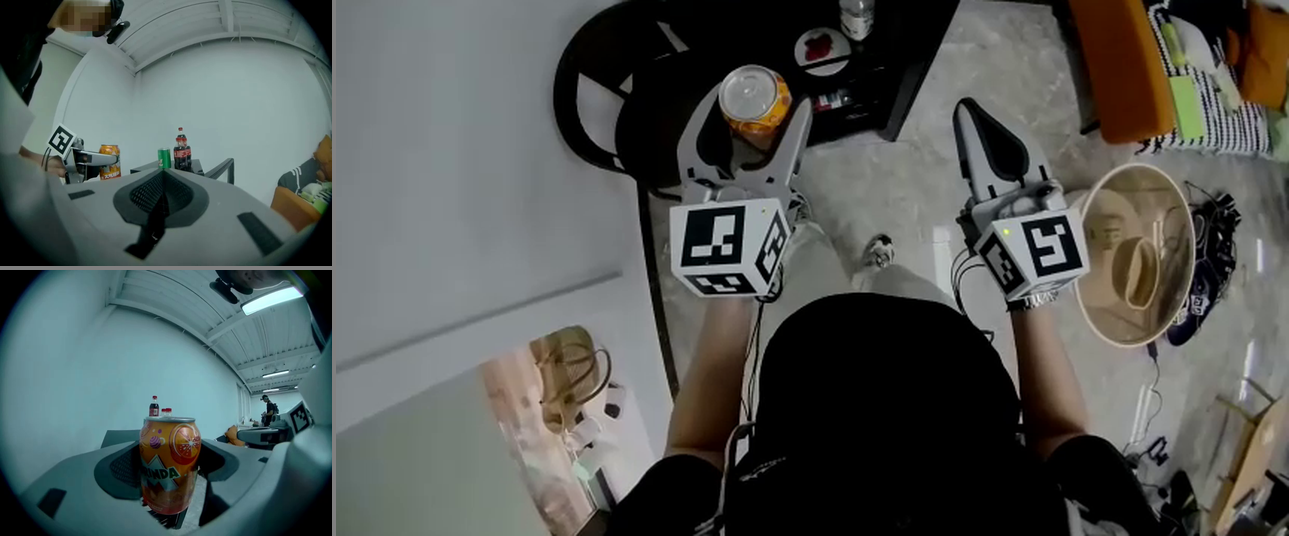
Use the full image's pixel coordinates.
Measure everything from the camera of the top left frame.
the green can seen at (163, 158) depth (from camera) (cm):
36.2
camera range to the surface at (138, 153) (cm):
113.9
depth order the orange soda can seen at (110, 151) vs the surface at (205, 78) - farther:
surface at (205, 78)
farther one between the surface at (97, 154) and the surface at (208, 134):
surface at (208, 134)
the surface at (101, 124) distance from lens (cm):
77.8
